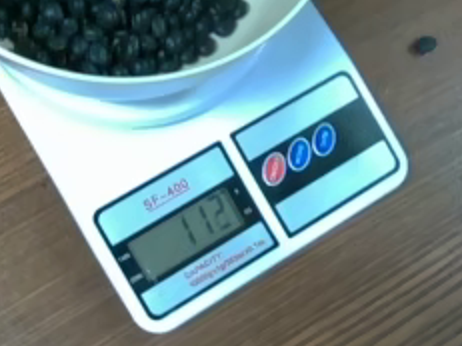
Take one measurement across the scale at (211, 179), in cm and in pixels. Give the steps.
Physical span ≈ 15.0 cm
Edge pixels: (63, 197), (335, 39)
Apparent span = √((335 − 63)² + (197 − 39)²) = 315 px
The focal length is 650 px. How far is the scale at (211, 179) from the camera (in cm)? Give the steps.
Distance from the camera = focal length × physical span ÷ apparent span = 650 × 15.0 ÷ 315 = 31.0 cm
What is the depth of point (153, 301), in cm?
28.6
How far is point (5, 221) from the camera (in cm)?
30.2
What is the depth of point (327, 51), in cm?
31.5
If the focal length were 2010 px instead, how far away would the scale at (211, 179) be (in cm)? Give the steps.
Distance from the camera = focal length × physical span ÷ apparent span = 2010 × 15.0 ÷ 315 = 95.7 cm
